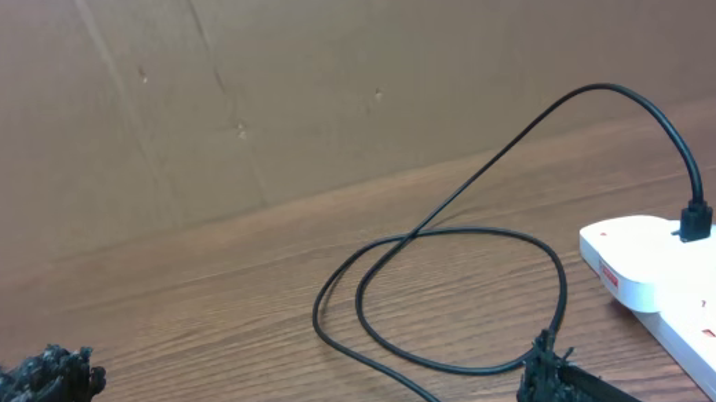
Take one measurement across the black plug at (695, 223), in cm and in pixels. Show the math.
Actual span ≈ 2.3 cm
Opposite edges: (694, 240), (698, 203)
Apparent span = √((698 - 694)² + (240 - 203)²) = 37 px
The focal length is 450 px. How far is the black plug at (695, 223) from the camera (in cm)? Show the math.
Depth = focal length × actual span / apparent span = 450 × 2.3 / 37 = 28.0 cm
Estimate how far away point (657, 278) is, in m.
0.262
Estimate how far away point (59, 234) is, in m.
0.721
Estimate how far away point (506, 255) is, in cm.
39.8
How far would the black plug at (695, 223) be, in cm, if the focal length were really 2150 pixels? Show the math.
Depth = focal length × actual span / apparent span = 2150 × 2.3 / 37 = 133.6 cm
